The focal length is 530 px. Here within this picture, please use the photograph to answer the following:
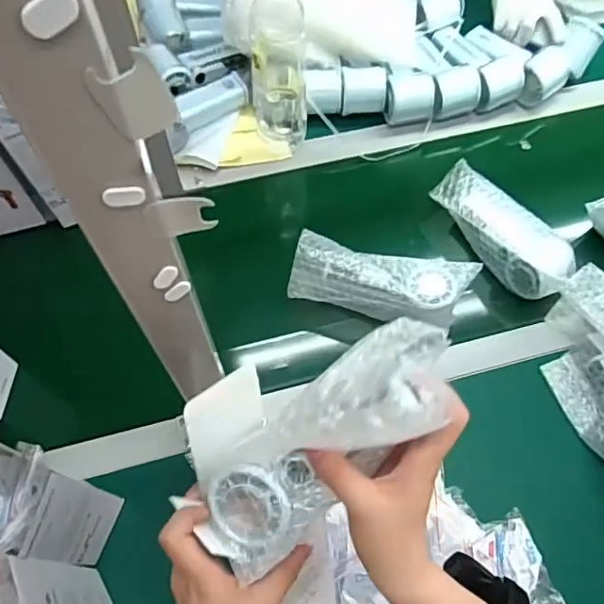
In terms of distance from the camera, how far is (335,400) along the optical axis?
0.258m

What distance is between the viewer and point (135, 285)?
1.004 ft

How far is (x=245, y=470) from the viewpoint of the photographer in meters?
0.316

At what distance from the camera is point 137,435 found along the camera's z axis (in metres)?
0.563

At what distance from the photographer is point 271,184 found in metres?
0.833

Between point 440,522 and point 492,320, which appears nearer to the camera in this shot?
point 440,522

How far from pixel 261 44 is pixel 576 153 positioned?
610 mm

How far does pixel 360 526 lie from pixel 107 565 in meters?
0.361

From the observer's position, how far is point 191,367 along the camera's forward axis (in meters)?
0.390

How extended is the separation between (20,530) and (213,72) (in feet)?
2.108

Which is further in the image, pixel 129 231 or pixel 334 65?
pixel 334 65

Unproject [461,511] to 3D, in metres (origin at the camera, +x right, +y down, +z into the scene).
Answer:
(0.166, 0.218, 0.515)

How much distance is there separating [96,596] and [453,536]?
0.345 meters

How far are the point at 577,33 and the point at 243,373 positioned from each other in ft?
2.367

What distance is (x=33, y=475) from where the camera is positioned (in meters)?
0.386

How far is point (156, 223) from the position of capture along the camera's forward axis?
0.898 feet

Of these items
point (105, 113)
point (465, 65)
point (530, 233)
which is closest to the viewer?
point (105, 113)

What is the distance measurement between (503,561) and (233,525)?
33.1cm

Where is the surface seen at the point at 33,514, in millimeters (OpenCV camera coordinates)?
(-204, 163, 387)

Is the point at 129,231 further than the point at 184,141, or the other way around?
the point at 184,141

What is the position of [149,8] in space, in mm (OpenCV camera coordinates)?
(-203, -381, 817)

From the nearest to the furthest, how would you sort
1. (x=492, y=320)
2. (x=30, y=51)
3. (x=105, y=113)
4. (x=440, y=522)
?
(x=30, y=51), (x=105, y=113), (x=440, y=522), (x=492, y=320)

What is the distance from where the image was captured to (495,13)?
2.776 feet
